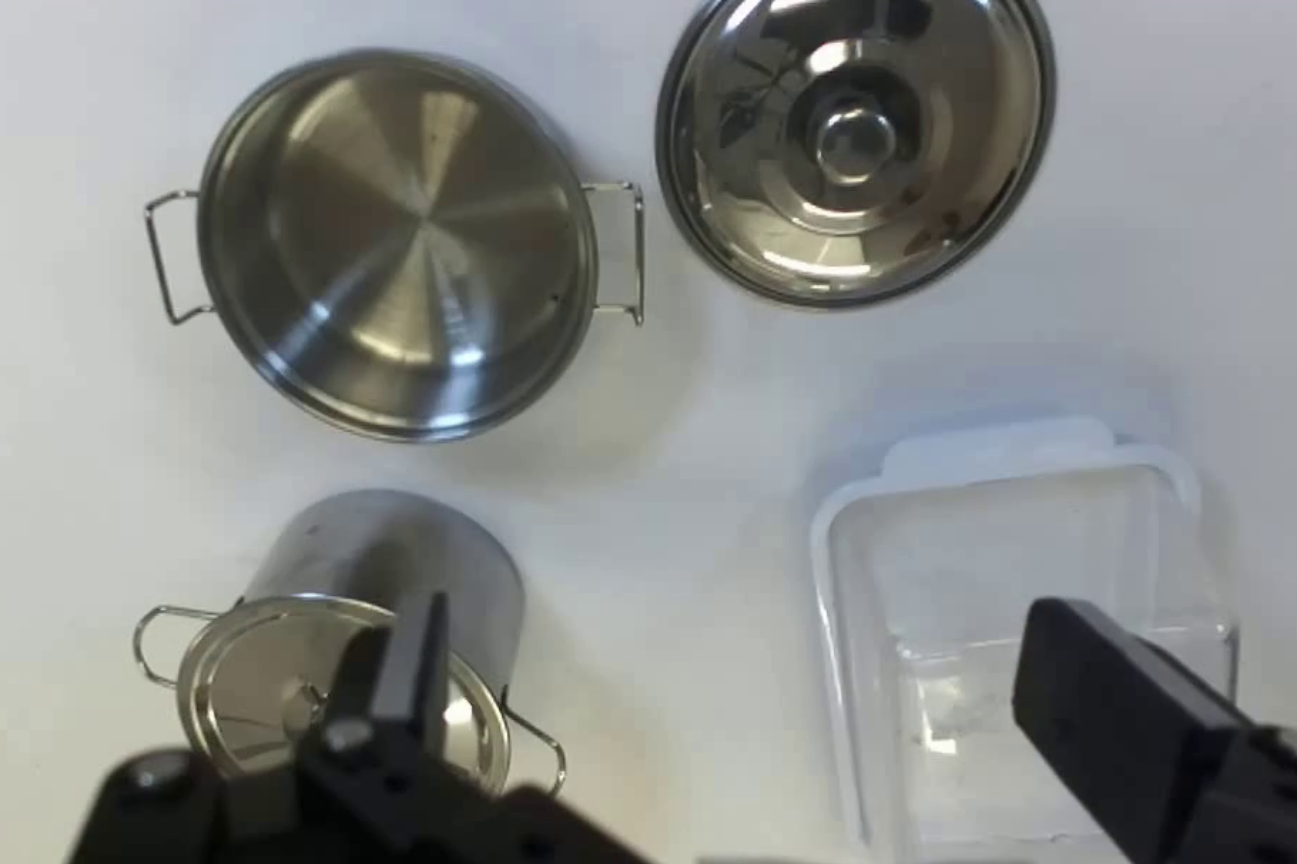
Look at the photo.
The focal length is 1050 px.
1. If a curtain were drawn across the photo starting from the left edge, would the lid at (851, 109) be hidden before the centre is?
no
2. Would tapping the lid from the left move it closer to the middle of the image?
no
